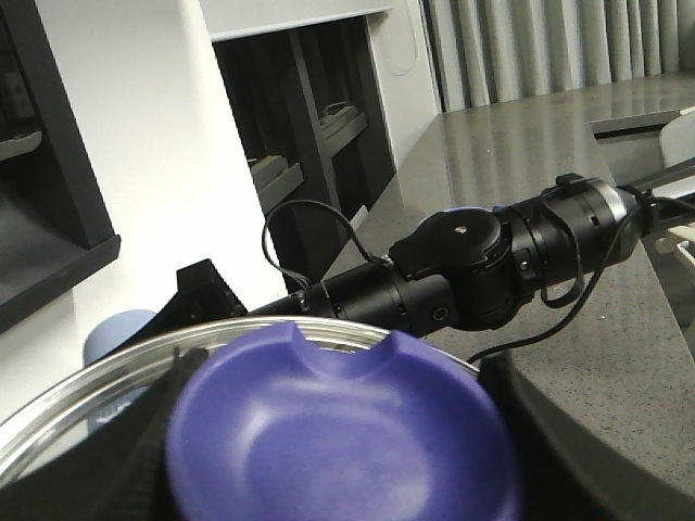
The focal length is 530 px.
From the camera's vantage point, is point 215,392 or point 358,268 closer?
point 215,392

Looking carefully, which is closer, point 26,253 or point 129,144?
point 26,253

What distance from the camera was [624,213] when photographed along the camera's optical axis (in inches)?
13.74

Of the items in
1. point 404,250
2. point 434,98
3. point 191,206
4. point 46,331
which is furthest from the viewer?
point 434,98

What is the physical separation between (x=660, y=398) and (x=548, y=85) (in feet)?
7.08

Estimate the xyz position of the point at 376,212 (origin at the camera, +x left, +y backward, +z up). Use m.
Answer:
(-0.076, -1.445, 0.066)

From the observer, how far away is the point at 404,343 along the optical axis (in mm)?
99

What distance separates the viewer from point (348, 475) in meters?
0.08

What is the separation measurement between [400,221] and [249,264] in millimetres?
556

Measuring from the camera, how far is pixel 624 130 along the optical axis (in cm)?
178.8

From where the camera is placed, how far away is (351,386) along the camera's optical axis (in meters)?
0.10

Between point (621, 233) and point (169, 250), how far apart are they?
20.73 inches

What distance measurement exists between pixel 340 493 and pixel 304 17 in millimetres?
1499

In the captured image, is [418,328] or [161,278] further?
[161,278]

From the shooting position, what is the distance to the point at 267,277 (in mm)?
911

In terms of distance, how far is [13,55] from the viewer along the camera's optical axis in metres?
0.42

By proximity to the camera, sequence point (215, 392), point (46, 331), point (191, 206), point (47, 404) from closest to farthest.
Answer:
point (215, 392) → point (47, 404) → point (46, 331) → point (191, 206)

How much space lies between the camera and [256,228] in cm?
89.0

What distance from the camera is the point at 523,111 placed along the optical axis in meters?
2.25

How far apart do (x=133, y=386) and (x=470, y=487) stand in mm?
118

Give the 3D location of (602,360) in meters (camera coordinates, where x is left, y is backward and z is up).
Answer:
(-0.322, -0.682, -0.158)

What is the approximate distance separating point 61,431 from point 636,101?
7.062 ft

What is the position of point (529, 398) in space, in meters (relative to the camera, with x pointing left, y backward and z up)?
(-0.029, -0.086, -0.026)
